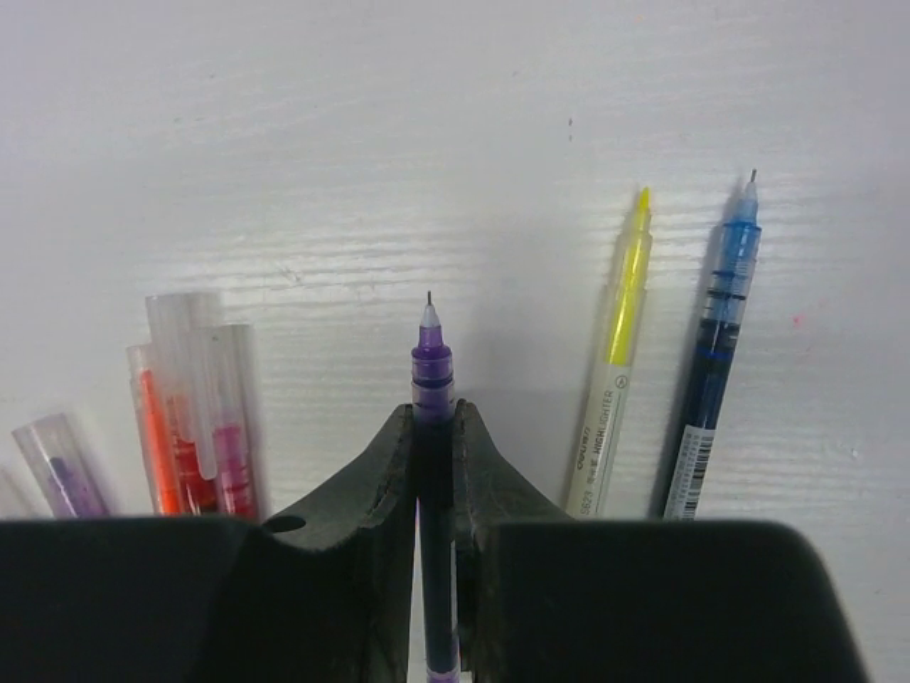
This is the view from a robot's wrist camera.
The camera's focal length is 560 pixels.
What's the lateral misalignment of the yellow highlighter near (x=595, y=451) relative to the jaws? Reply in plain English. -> The side-to-side move that centers the gripper on the yellow highlighter near (x=595, y=451) is 1.7 inches to the right.
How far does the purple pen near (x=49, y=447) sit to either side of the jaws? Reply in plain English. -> With respect to the gripper tips, the lateral displacement of the purple pen near (x=49, y=447) is 5.0 inches to the left.
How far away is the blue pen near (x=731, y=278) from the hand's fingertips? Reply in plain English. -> The Euclidean distance from the gripper fingertips to the blue pen near (x=731, y=278) is 3.3 inches.
